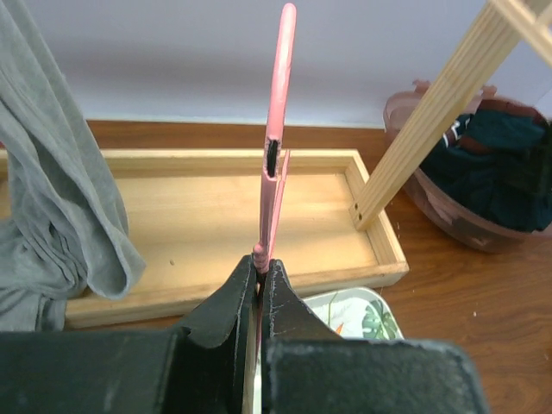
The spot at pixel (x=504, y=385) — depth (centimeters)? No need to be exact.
47cm
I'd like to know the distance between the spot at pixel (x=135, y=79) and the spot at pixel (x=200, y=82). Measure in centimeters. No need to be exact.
11cm
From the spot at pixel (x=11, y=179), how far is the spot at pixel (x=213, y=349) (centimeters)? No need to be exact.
45cm
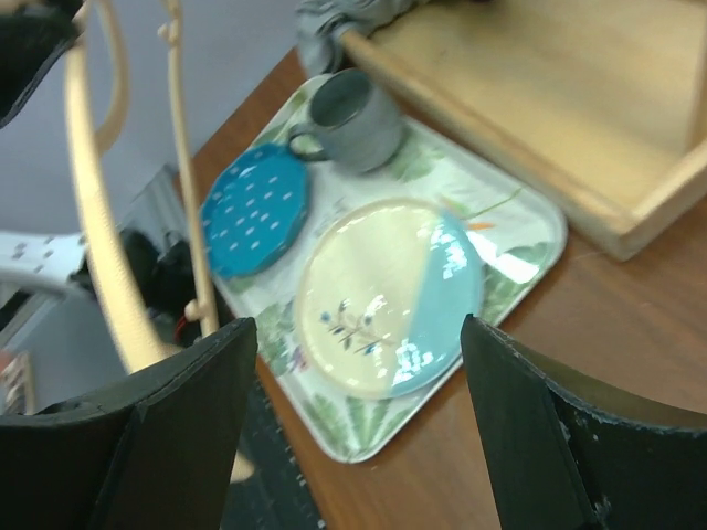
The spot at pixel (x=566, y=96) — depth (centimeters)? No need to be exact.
42cm
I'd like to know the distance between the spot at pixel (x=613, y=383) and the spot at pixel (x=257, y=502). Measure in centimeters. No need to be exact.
35cm
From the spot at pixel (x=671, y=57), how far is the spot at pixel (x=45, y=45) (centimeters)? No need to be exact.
47cm
